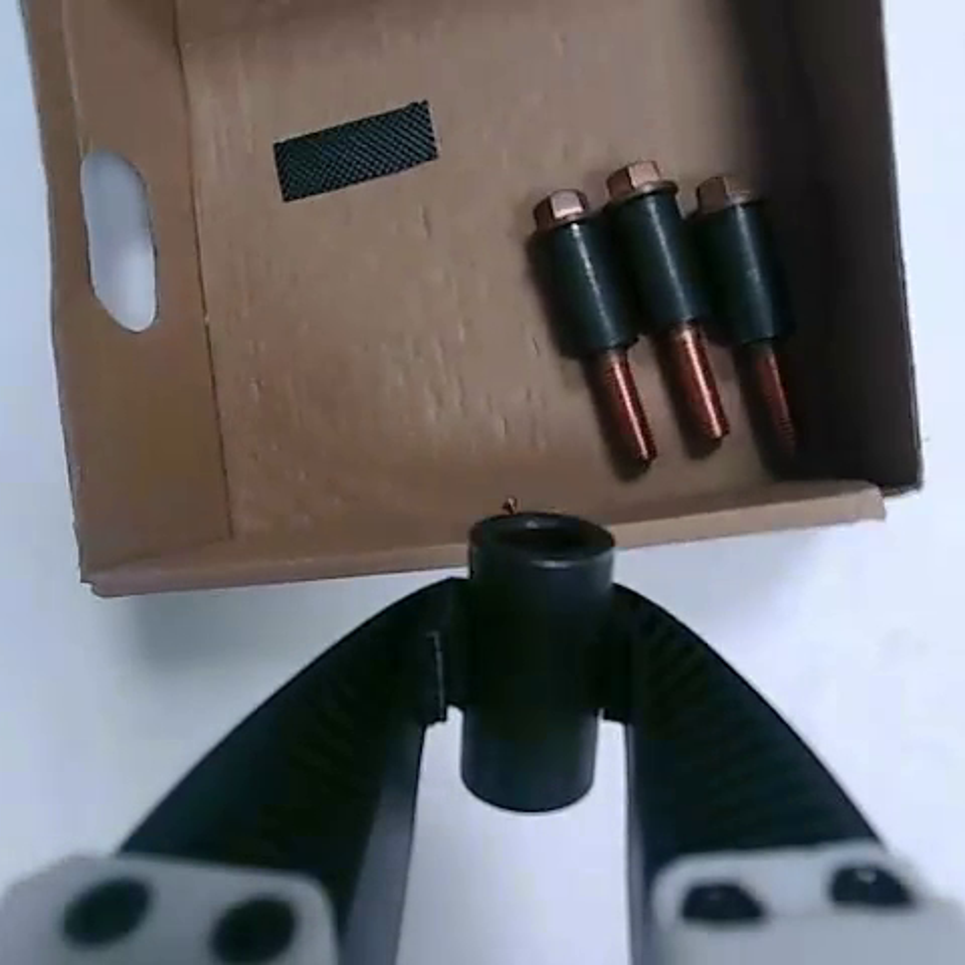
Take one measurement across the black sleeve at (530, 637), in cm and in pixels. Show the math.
Physical size ≈ 4.4 cm
Edges: (517, 810), (541, 513)
Size in the image = √((541 − 517)² + (810 − 513)²) = 298 px
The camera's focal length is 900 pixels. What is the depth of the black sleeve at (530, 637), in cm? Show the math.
Distance from the camera = focal length × physical size / size in the image = 900 × 4.4 / 298 = 13.3 cm
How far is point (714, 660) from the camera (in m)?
0.119
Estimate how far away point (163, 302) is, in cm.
26.1
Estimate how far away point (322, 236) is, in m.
0.261
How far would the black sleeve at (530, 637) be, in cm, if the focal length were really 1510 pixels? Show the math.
Distance from the camera = focal length × physical size / size in the image = 1510 × 4.4 / 298 = 22.3 cm
